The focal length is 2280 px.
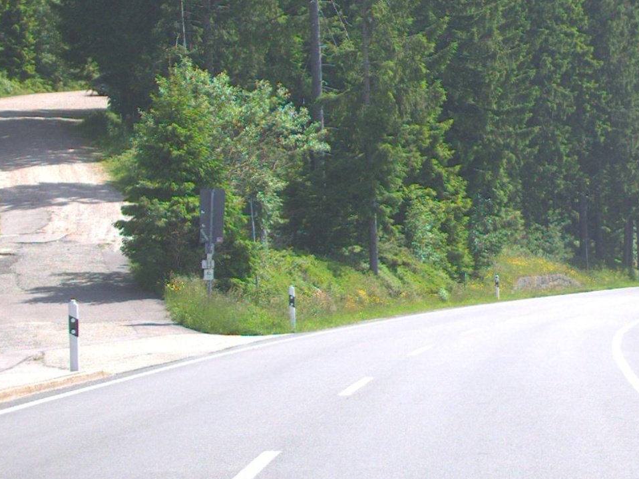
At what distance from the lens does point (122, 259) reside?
63956mm

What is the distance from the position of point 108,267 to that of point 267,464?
46.0m

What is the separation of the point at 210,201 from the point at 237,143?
2.87m

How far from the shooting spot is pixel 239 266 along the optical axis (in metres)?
59.1

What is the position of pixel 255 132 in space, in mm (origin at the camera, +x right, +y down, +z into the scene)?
(-1691, -2830, 60550)

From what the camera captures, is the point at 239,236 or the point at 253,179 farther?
the point at 253,179

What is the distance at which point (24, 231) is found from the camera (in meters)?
71.8

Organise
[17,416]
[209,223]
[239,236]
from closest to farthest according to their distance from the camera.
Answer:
[17,416] < [239,236] < [209,223]

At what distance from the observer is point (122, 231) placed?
70945mm

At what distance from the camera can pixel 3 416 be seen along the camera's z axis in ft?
75.4

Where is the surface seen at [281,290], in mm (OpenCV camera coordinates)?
(-1020, 1364, 61629)

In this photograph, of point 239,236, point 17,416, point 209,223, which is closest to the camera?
point 17,416

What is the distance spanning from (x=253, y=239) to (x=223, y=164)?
210cm

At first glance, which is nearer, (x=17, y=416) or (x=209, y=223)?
(x=17, y=416)

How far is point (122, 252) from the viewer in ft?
214

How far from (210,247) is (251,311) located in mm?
5875

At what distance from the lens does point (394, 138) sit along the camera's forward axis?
7911 centimetres

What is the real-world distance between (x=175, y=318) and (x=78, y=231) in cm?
1822

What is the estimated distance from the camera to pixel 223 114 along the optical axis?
61042 millimetres

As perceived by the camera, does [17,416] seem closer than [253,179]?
Yes

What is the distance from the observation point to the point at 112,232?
70999mm

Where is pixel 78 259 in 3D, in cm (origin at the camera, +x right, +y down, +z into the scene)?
(-670, 57, 6380)

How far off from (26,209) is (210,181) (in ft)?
65.2
